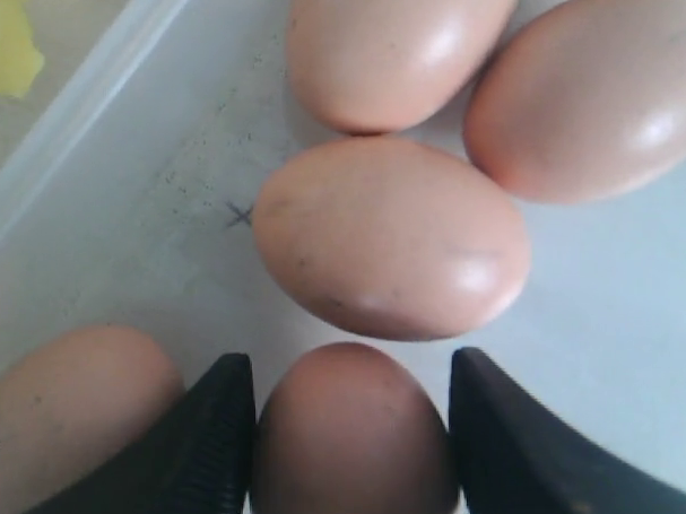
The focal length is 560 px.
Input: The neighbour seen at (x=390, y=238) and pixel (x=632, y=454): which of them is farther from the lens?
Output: pixel (x=632, y=454)
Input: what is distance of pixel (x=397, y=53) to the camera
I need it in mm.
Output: 108 millimetres
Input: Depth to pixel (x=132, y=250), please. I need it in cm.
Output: 14.0 centimetres
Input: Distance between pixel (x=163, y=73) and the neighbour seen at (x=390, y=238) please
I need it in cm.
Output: 7.7 centimetres
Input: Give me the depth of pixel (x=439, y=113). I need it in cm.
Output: 14.7 centimetres
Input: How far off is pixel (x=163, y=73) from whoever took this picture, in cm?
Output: 13.9 centimetres
